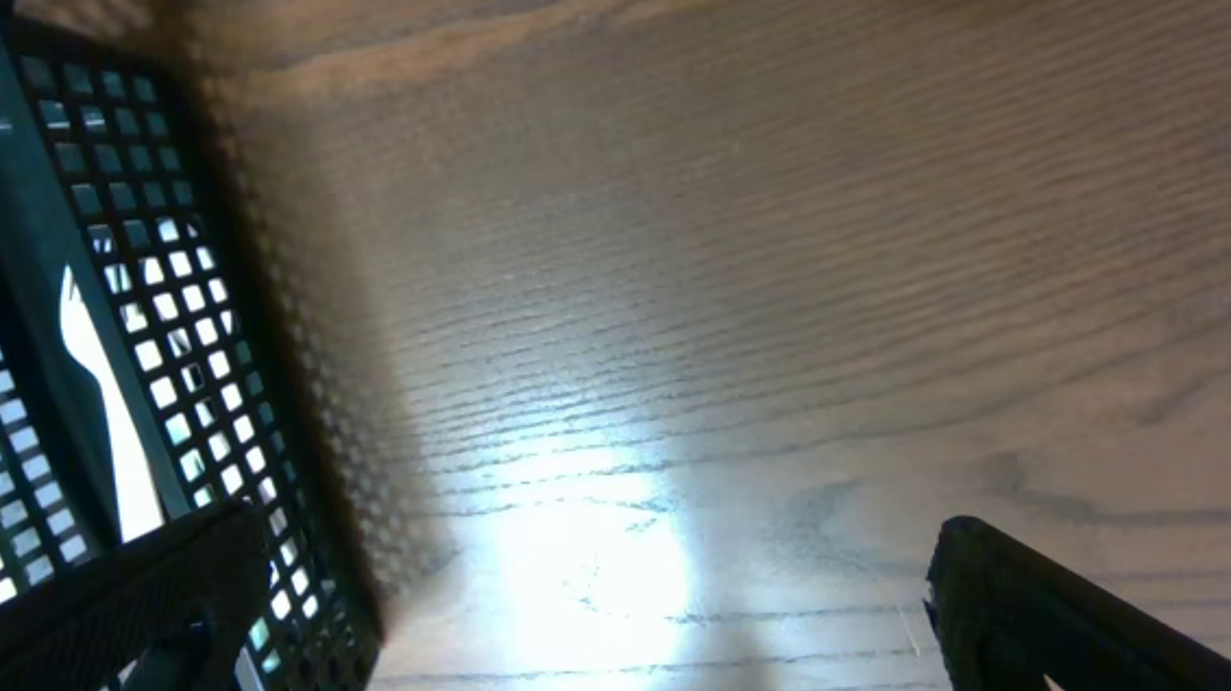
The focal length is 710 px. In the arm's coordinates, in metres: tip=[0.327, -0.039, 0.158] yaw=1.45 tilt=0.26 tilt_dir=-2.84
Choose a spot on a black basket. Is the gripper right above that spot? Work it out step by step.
Black basket: pixel (64, 210)
Going straight down, the gripper lands at: (645, 312)
Offset right in the picture ≈ -0.155 m
Offset up in the picture ≈ 0.040 m
Picture right, in the arm's axes = (cos(yaw), sin(yaw)) = (cos(1.45), sin(1.45)) = (0.121, 0.993)
Picture up, in the arm's axes = (-sin(yaw), cos(yaw)) = (-0.993, 0.121)
Move = offset right × picture right + offset up × picture up = -0.155 × (0.121, 0.993) + 0.040 × (-0.993, 0.121) = (-0.058, -0.149) m
Goal = tip + move = (0.327, -0.039) + (-0.058, -0.149) = (0.269, -0.188) m
Distance to move = √((-0.058)² + (-0.149)²) = 0.160 m
Lined up (within 0.02 m)? 0.160 ≥ 0.02, so no
